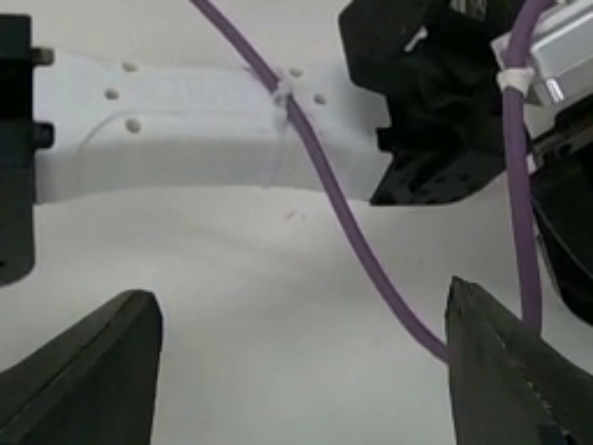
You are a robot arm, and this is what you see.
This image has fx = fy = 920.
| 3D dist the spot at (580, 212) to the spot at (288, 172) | 16.1 cm. |
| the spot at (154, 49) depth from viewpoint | 78.0 cm. |
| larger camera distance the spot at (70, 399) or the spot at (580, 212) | The spot at (580, 212). |
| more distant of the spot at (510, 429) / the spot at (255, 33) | The spot at (255, 33). |
